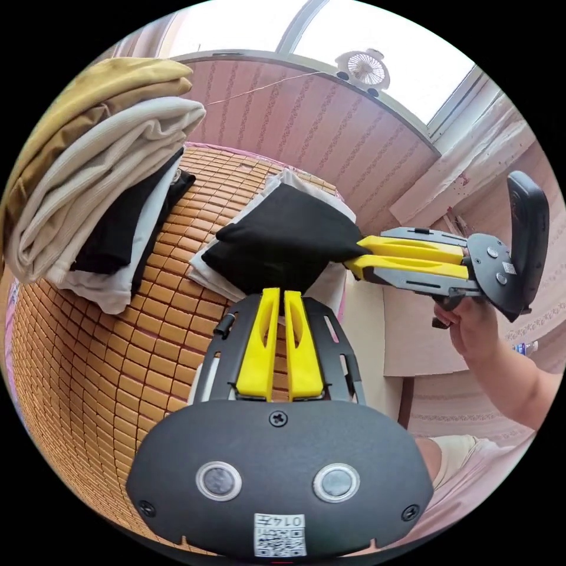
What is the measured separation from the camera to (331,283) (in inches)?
11.39

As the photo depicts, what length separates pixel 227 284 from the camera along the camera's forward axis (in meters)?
0.245

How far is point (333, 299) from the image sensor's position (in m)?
0.284

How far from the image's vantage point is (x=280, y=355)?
0.241m

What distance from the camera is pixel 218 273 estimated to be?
241 mm
